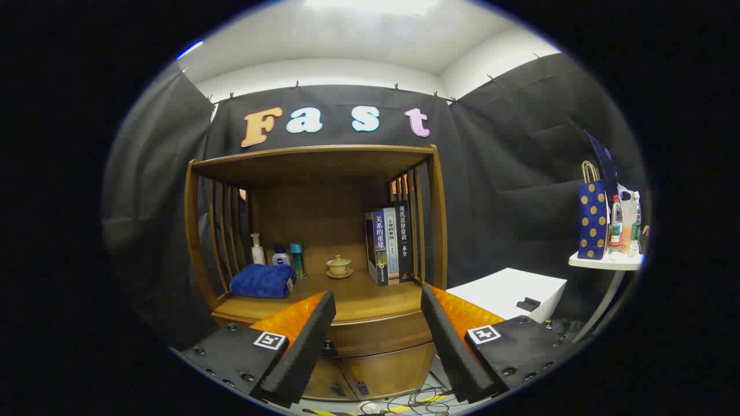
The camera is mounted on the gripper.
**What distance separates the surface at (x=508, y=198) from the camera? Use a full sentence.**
From the lens, the surface at (x=508, y=198) is about 1.082 metres away.

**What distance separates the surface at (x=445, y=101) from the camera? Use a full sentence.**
From the lens, the surface at (x=445, y=101) is about 1.335 metres away.

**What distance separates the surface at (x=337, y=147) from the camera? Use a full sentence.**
From the lens, the surface at (x=337, y=147) is about 0.387 metres away.

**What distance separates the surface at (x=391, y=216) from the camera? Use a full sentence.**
From the lens, the surface at (x=391, y=216) is about 0.563 metres away.

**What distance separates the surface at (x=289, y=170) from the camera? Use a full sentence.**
From the lens, the surface at (x=289, y=170) is about 0.483 metres away.

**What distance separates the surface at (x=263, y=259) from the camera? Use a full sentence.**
From the lens, the surface at (x=263, y=259) is about 0.618 metres away.

